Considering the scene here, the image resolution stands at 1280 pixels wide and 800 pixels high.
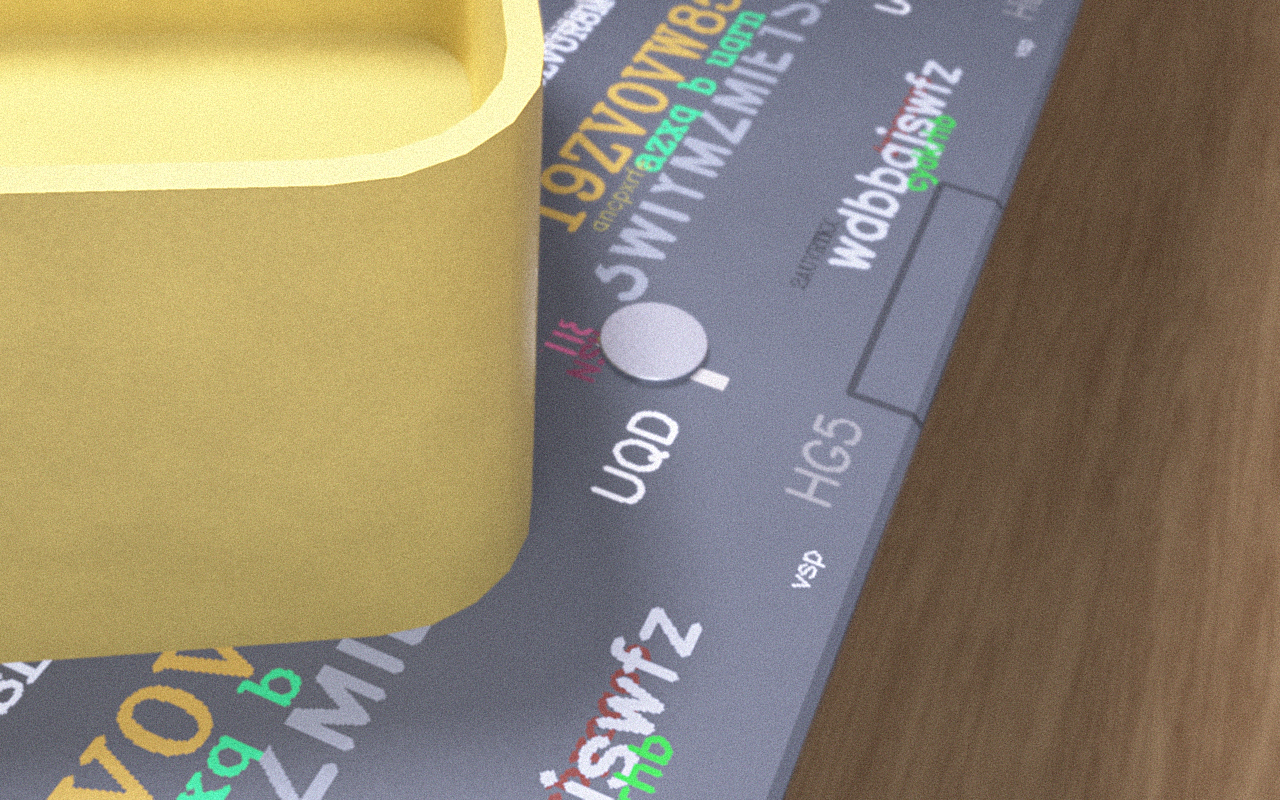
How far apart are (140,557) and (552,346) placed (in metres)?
0.087

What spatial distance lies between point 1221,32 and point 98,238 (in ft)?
5.361

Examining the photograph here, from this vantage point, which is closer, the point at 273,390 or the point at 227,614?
the point at 273,390

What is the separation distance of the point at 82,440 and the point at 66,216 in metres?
0.035

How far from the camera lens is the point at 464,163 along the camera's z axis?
0.467 feet

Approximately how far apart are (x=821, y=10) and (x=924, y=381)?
0.124 meters

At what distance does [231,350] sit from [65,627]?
61mm

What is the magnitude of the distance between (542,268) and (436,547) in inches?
3.25

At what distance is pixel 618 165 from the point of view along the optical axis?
0.278 metres

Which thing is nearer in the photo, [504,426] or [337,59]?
[504,426]

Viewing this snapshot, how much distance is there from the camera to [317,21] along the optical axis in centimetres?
29.5

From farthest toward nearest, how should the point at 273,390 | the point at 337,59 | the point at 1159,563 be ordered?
the point at 1159,563
the point at 337,59
the point at 273,390

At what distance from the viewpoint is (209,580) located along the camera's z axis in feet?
0.599

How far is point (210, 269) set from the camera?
142 mm

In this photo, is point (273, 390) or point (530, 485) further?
point (530, 485)

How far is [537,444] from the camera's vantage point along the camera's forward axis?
0.740ft

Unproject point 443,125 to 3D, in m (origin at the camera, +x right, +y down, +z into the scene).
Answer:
(-0.041, -0.057, 0.278)

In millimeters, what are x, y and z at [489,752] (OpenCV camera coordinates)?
(-21, 49, 187)

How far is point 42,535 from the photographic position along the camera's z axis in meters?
0.171

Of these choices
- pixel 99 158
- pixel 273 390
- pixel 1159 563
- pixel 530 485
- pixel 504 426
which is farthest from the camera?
pixel 1159 563

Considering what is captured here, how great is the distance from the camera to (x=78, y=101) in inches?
10.79

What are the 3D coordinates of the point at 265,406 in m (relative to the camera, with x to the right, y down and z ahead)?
(-0.044, 0.001, 0.159)

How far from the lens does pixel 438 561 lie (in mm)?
190
